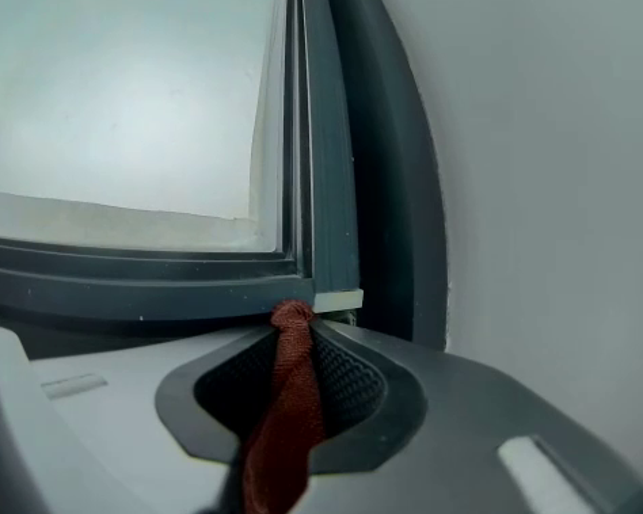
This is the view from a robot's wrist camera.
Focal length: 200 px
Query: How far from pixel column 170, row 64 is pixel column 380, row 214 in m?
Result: 0.242 m
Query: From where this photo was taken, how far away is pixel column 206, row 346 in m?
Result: 0.074 m
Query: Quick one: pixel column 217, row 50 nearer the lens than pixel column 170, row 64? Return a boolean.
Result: False
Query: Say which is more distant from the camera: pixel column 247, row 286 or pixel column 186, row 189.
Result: Pixel column 186, row 189
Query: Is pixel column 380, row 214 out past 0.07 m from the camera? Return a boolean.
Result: True
